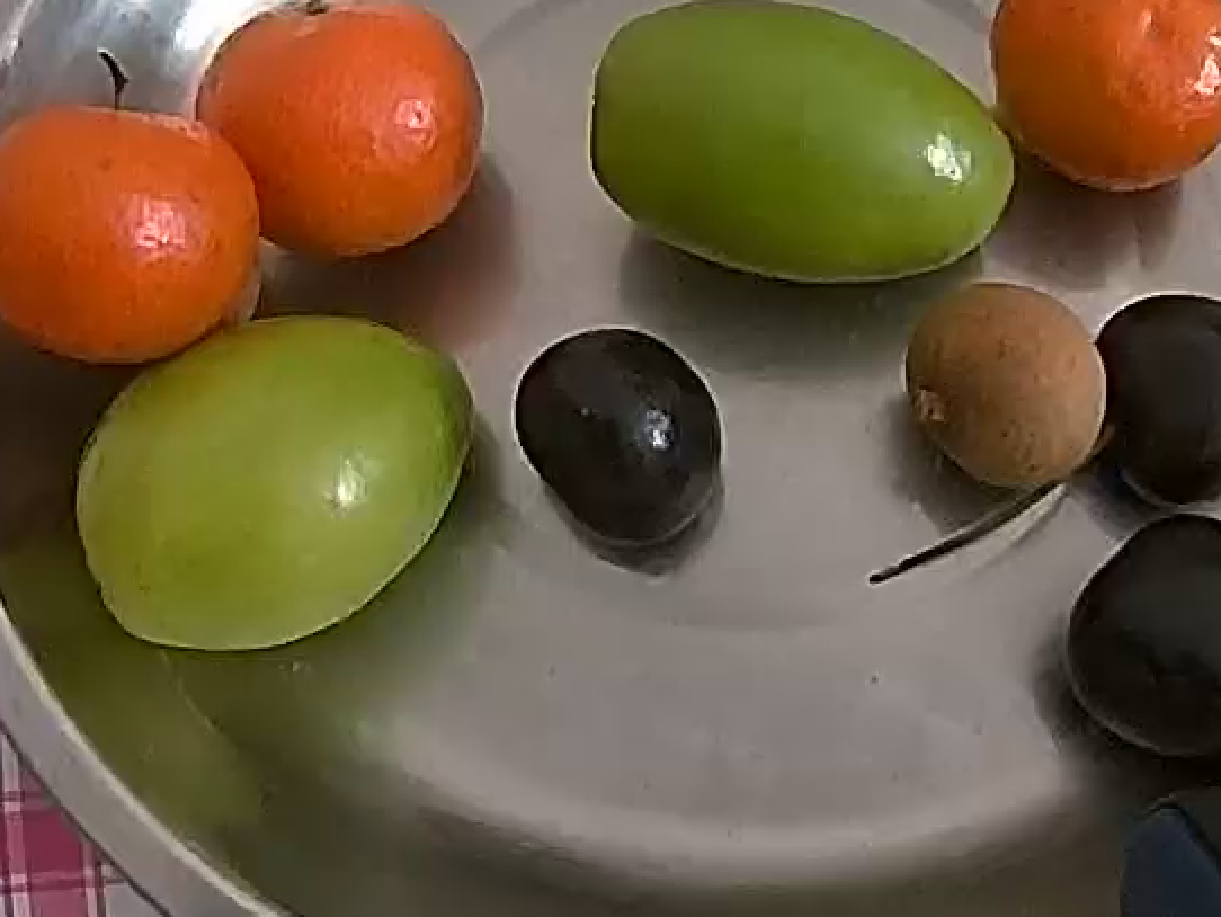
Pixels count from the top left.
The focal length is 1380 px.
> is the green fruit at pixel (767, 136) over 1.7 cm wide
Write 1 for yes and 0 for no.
1
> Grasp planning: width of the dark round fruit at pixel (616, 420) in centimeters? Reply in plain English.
roughly 2.3 cm
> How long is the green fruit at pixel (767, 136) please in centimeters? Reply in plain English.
close to 5.7 cm
